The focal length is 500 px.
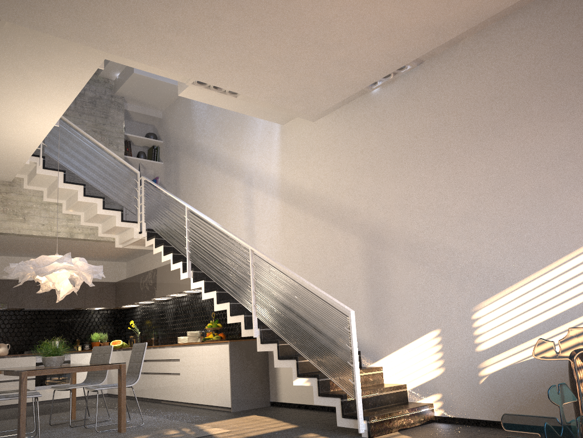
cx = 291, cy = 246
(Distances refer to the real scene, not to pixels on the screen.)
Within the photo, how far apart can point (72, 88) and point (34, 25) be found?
1257 millimetres

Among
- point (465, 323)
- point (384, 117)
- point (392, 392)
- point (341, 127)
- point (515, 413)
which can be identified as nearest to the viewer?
point (515, 413)

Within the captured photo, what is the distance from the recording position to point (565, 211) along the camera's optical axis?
398 cm

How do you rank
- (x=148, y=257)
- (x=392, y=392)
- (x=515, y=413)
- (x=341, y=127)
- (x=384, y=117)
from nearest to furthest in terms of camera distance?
(x=515, y=413) → (x=392, y=392) → (x=384, y=117) → (x=341, y=127) → (x=148, y=257)

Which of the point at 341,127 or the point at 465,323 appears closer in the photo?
the point at 465,323

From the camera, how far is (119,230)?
27.9 ft

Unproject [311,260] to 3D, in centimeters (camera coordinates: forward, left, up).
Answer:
(629, -24, -18)

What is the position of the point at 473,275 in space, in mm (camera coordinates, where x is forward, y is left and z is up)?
(4558, -1645, -256)

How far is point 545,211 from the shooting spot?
410 centimetres

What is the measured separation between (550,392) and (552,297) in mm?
3034

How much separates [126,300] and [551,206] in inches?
316

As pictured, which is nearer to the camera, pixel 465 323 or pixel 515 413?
pixel 515 413

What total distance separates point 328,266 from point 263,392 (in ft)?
6.50

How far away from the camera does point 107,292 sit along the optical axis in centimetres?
1027

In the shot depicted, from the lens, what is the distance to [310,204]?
637cm

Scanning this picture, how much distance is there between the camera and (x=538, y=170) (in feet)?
13.7

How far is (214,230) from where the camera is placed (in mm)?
6306

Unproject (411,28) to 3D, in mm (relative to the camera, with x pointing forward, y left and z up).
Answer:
(4359, -1041, 1887)

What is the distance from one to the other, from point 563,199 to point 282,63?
2.74 meters

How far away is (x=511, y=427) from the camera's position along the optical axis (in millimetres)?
1507

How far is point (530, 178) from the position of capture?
4.21m

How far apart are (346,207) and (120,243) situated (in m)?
4.63
